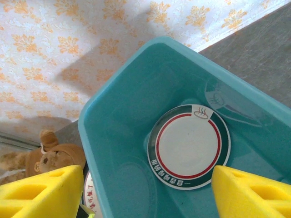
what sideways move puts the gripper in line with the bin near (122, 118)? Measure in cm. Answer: 5.3cm to the left, roughly.
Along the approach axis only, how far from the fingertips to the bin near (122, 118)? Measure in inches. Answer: Still 10.6in.
